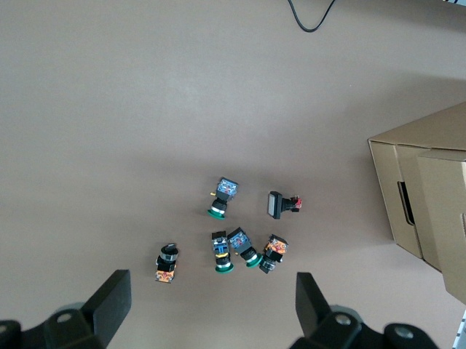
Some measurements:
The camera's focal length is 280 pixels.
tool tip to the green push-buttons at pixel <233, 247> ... 0.41 metres
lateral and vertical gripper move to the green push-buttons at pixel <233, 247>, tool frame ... 0.01 metres right / 0.13 metres down
